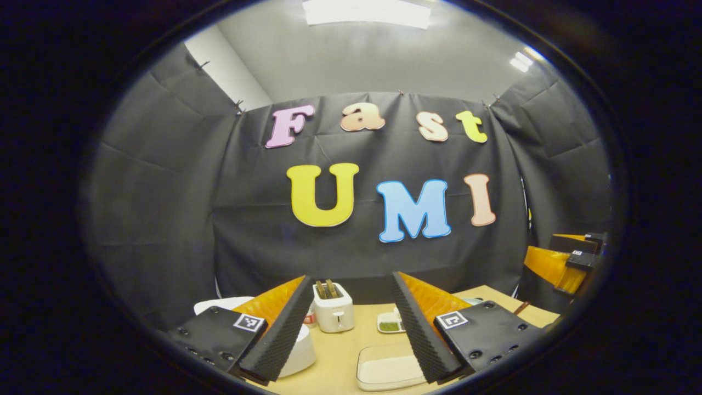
Work out how far the point at (405, 300) is from the camera's viewpoint. In cm, please. 9.9cm.
Who's closer to the camera, the point at (291, 102) or the point at (360, 212)? The point at (360, 212).
How far away from the viewer does the point at (436, 223) sit? In cm, please. 75.6cm.
What's the camera depth reading for the point at (335, 268)? In cm, please. 74.3cm.
